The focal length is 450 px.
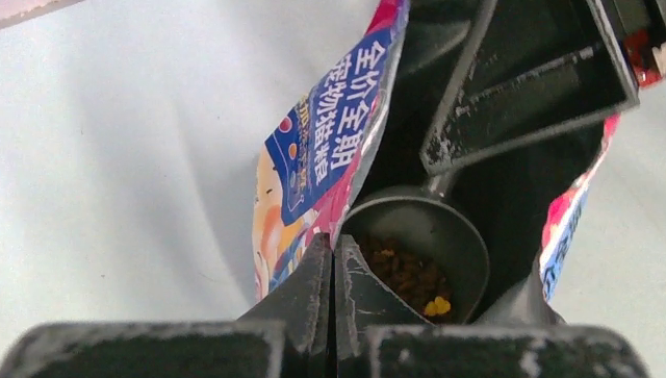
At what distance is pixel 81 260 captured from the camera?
450 millimetres

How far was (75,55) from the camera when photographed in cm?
52.9

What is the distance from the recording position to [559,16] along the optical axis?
0.155 meters

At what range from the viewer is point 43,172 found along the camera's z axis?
0.482 m

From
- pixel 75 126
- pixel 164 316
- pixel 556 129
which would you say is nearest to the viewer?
pixel 556 129

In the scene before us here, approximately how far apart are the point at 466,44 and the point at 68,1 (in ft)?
1.921

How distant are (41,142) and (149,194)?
14.2 centimetres

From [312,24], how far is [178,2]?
17.0 cm

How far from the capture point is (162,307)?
0.434 meters

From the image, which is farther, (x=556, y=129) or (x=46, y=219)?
(x=46, y=219)

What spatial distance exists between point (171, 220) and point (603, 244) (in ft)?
1.449

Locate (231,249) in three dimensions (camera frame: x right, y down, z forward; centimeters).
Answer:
(-10.2, 6.1, 45.1)

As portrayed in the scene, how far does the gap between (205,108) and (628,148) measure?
469 millimetres

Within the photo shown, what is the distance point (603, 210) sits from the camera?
0.458m

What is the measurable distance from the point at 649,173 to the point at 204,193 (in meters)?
0.476

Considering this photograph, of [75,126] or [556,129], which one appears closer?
[556,129]

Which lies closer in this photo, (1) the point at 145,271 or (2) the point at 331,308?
(2) the point at 331,308

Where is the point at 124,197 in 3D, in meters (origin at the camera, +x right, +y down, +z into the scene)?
(-0.219, 0.009, 0.471)

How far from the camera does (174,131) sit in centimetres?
49.4

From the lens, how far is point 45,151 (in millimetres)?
489

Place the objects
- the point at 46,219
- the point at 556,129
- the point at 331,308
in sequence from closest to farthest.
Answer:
the point at 331,308 → the point at 556,129 → the point at 46,219

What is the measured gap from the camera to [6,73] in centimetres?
52.2

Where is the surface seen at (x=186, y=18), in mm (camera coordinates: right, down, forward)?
(-178, -207, 544)
